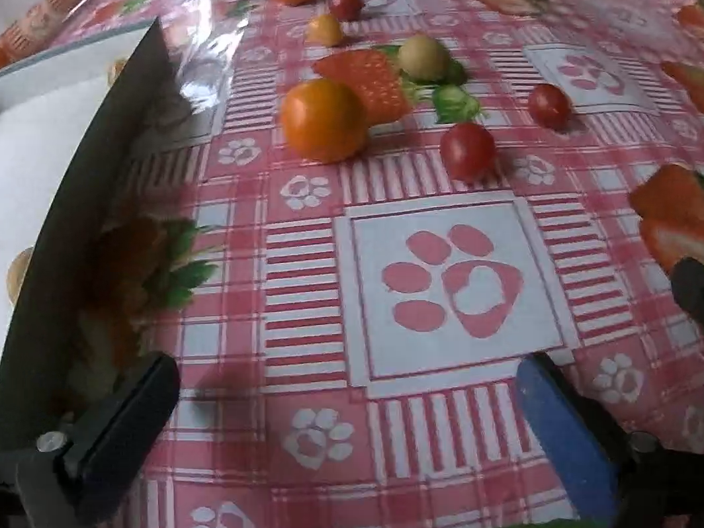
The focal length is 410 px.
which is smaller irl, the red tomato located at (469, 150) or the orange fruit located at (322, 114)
The red tomato
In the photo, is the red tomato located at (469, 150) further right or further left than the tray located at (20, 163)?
Right
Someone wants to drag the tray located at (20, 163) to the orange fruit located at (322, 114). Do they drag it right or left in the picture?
Right
